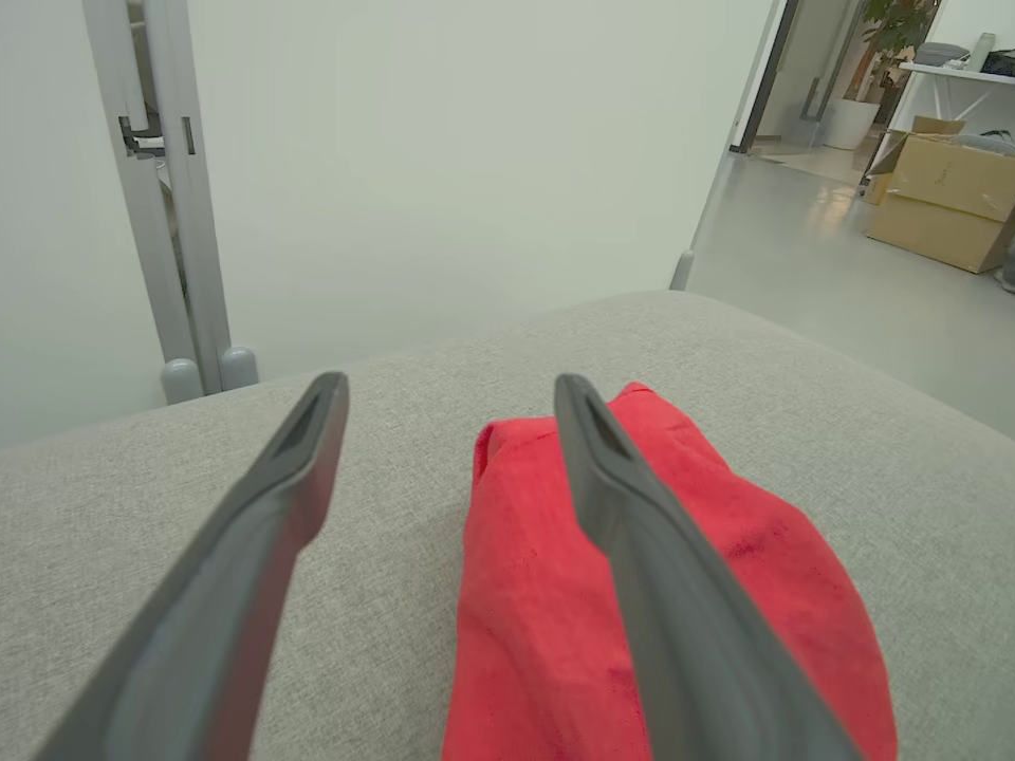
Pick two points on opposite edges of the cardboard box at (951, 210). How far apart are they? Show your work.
Real size ≈ 49.0 cm
Edge pixels: (935, 258), (973, 148)
Size in the image = sqrt((973 - 935)^2 + (258 - 148)^2) = 116 px
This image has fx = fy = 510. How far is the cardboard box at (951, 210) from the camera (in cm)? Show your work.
Distance from the camera = focal length * real size / size in the image = 510 * 49.0 / 116 = 215.4 cm
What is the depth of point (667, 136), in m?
0.880
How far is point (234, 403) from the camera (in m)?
0.351
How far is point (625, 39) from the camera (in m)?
0.731
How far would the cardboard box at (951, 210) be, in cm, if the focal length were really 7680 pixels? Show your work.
Distance from the camera = focal length * real size / size in the image = 7680 * 49.0 / 116 = 3244.1 cm
